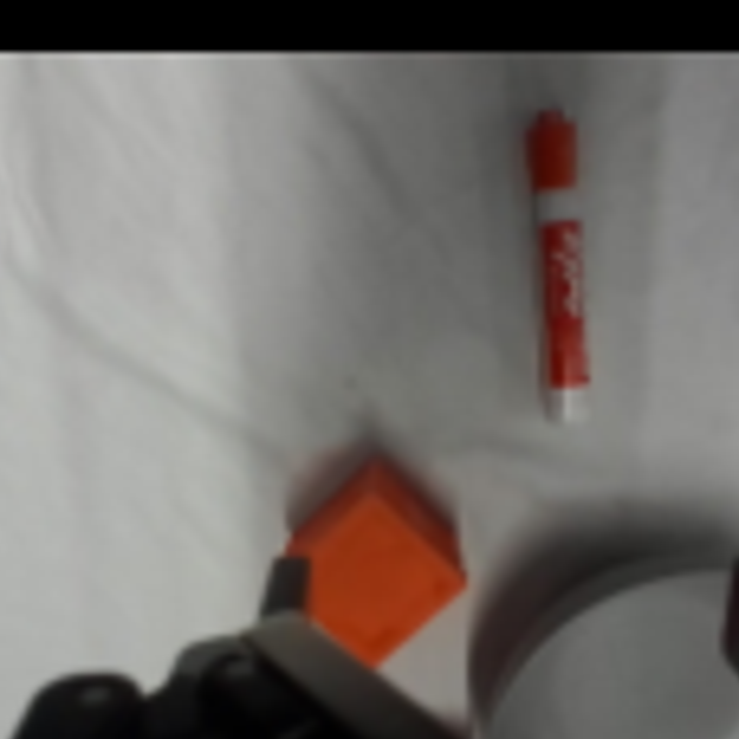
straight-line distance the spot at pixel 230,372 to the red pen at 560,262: 146 mm
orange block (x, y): 379,554
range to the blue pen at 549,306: no blue pen in this image
